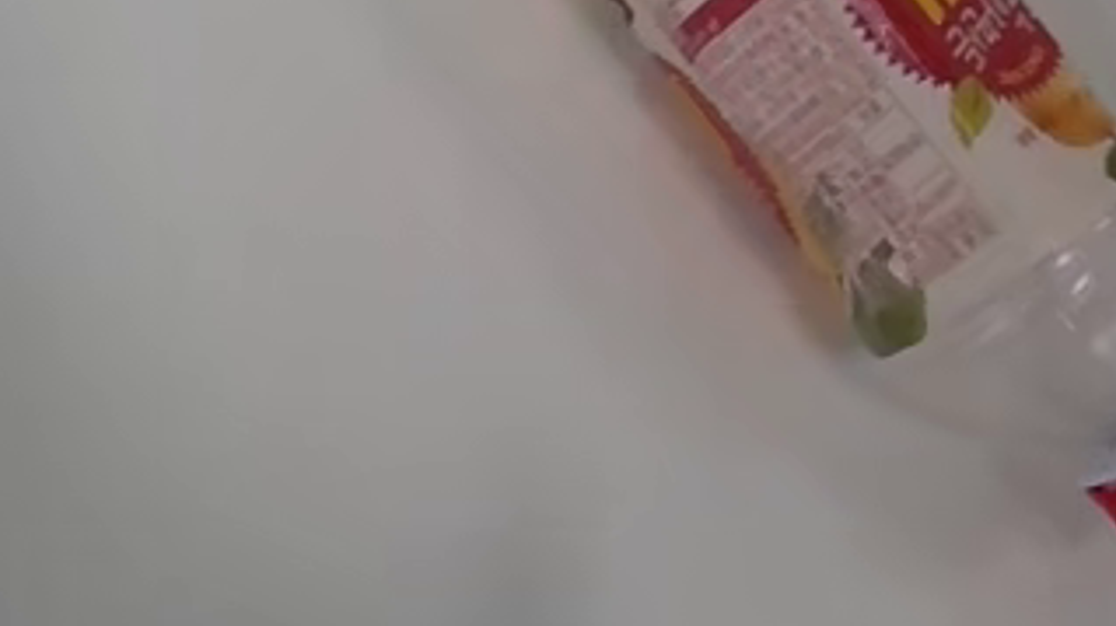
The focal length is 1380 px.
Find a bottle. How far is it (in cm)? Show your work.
Position in the image: (970, 222)
Opposite edges: (778, 219), (1034, 19)
Size in pixels = √((1034 − 778)² + (219 − 19)²) = 325 px
True size ≈ 6.4 cm
Depth = focal length × true size / size in pixels = 1380 × 6.4 / 325 = 27.2 cm
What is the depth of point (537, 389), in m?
0.289
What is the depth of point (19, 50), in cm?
28.2
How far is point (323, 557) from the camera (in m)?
0.270
